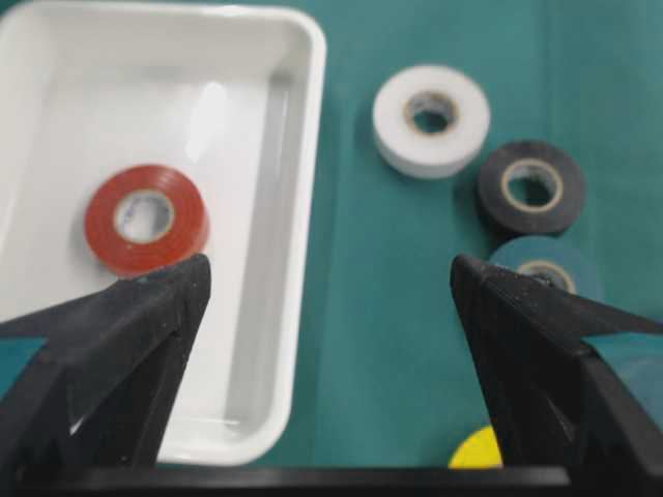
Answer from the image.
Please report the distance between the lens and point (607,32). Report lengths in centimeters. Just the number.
48.6

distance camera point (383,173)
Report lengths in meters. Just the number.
0.444

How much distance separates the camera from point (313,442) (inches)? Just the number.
14.7

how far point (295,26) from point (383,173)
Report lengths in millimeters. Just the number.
116

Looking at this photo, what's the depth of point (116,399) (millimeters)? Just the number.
130

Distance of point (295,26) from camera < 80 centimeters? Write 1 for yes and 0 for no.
1

